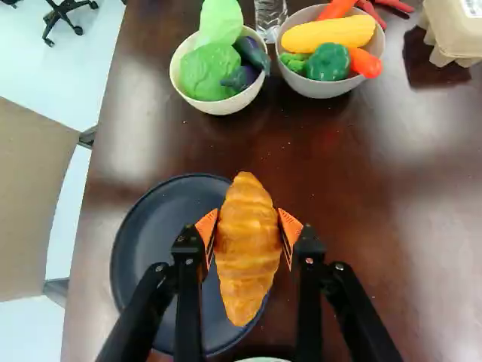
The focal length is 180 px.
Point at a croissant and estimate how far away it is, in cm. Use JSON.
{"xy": [248, 260], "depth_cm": 15.4}
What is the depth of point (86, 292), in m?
0.289
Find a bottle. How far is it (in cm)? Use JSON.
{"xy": [269, 16], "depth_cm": 36.3}
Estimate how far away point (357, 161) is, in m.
0.286
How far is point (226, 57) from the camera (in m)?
0.263
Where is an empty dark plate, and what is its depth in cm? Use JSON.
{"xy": [155, 219], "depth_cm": 30.3}
